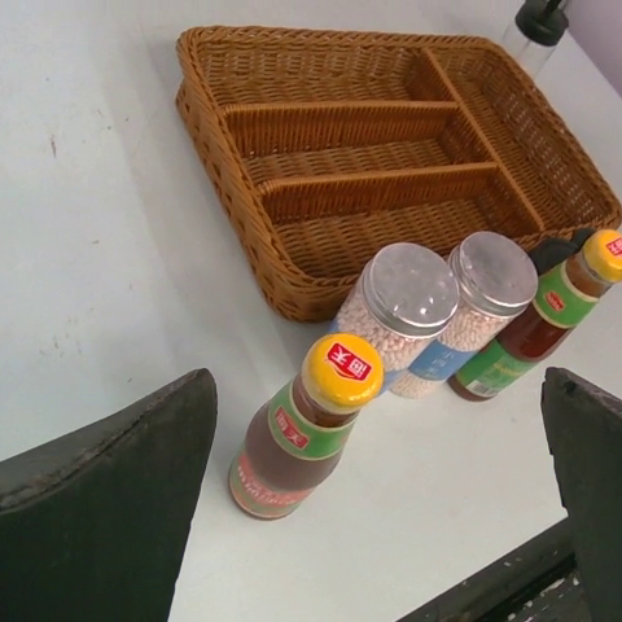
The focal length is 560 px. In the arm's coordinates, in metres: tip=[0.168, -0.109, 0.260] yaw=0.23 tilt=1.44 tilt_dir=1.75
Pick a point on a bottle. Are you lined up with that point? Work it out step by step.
Bottle: at (298, 430)
Spot straight below the gripper: (241, 540)
Offset right in the image ≈ 0.003 m
Offset up in the image ≈ 0.024 m
Image right, in the arm's axes = (cos(yaw), sin(yaw)) = (cos(0.23), sin(0.23)) = (0.974, 0.228)
Image up, in the arm's axes = (-sin(yaw), cos(yaw)) = (-0.228, 0.974)
Move = offset right · image right + offset up · image up = 0.003 · (0.974, 0.228) + 0.024 · (-0.228, 0.974) = (-0.003, 0.024) m
Goal = tip + move = (0.168, -0.109) + (-0.003, 0.024) = (0.165, -0.085) m
Distance to move = √((-0.003)² + 0.024²) = 0.024 m
Lined up (within 0.02 m)? 0.024 ≥ 0.02, so no
